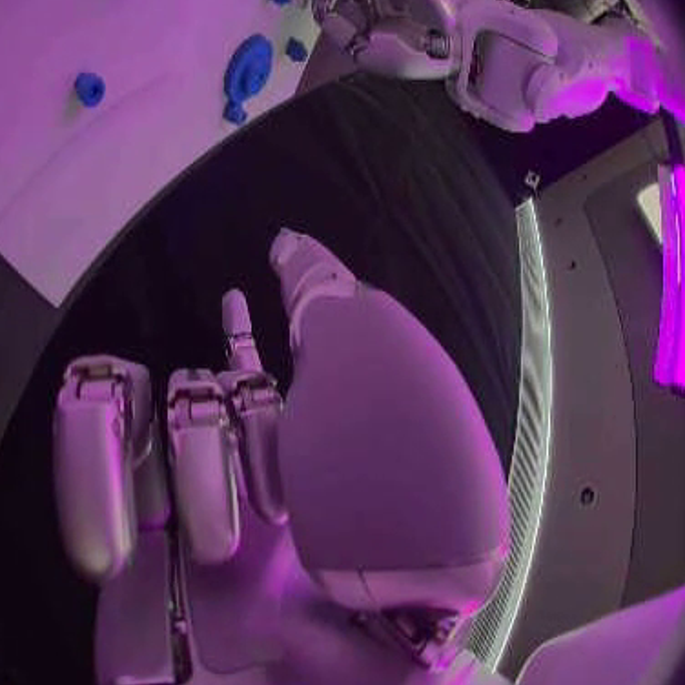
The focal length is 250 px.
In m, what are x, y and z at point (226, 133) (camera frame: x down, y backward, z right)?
(-0.204, -0.234, -0.131)

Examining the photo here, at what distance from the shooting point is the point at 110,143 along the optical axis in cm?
9.6

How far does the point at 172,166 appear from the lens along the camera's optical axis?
0.599 feet

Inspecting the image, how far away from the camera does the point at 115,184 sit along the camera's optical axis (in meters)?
0.12

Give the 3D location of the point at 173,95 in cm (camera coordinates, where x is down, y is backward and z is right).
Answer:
(-15.7, -12.4, -12.3)

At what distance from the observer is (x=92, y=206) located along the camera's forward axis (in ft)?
0.36

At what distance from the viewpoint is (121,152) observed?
0.11 m

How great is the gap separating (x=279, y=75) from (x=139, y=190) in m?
0.21

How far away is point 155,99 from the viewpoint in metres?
0.11

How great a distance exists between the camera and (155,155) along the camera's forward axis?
0.15 metres

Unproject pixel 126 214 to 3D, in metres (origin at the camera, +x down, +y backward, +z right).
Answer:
(-0.098, -0.158, -0.194)

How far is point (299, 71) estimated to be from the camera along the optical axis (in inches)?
10.82

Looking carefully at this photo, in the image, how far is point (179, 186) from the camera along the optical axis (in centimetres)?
21.3
